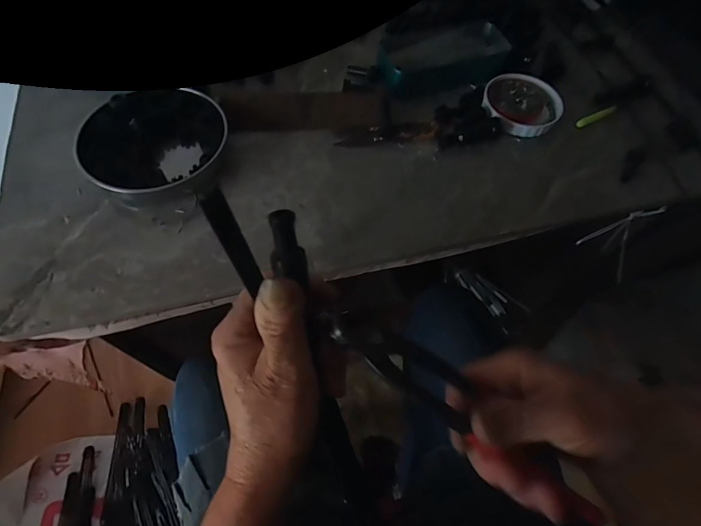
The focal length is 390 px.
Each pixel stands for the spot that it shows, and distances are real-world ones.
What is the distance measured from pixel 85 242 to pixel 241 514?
28.6 cm

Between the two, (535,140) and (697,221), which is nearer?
(535,140)

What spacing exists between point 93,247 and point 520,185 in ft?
1.372

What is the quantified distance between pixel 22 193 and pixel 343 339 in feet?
1.245

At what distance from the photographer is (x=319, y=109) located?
43.2 centimetres

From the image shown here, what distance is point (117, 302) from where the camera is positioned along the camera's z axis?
32.8 cm

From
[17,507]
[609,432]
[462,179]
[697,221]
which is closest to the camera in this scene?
[609,432]

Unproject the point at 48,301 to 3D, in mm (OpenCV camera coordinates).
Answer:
(-253, 32, 325)

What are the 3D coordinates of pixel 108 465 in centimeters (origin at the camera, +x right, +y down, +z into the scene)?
(-59.8, 50.0, 95.9)

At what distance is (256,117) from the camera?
421 mm

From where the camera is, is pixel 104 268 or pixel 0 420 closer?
pixel 104 268

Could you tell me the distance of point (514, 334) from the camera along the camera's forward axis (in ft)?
3.743

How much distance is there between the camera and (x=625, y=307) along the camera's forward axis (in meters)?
0.874

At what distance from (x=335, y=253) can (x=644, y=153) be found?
36.2 centimetres

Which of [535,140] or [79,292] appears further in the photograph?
[535,140]

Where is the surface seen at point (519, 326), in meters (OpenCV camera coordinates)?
(0.488, 0.182, 1.119)

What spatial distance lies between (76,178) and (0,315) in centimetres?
14.6

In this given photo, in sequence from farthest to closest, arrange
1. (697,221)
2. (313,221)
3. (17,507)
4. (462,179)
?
(17,507) > (697,221) > (462,179) > (313,221)

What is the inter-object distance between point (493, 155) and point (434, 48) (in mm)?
160

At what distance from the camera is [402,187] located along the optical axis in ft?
1.328

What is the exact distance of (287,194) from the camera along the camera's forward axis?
15.38 inches

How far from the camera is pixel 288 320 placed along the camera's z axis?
0.190m

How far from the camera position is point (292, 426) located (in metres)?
0.203
